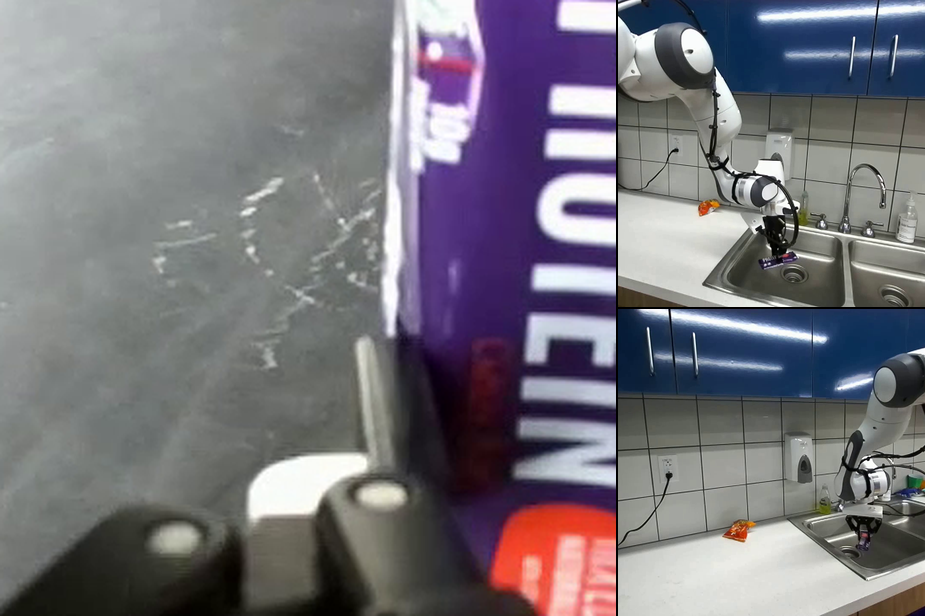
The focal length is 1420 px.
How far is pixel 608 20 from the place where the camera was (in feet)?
0.444

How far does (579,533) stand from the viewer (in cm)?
16.2

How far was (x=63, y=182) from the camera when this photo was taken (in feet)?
0.996

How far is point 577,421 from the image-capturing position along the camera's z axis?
15.6 cm

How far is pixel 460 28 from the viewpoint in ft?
0.452

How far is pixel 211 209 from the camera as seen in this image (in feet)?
1.005

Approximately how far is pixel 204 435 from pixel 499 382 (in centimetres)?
18.7

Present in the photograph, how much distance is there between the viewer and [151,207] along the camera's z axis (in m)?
0.307

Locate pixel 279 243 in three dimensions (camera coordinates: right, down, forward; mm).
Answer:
(-6, -14, 310)

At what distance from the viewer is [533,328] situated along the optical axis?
15.1 cm

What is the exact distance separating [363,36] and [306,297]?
0.062m

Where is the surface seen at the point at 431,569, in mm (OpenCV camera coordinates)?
(10, 21, 114)

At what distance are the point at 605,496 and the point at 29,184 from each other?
177 mm

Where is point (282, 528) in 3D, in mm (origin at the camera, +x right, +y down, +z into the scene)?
(-2, 21, 133)

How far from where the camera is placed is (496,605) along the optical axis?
10.3 centimetres
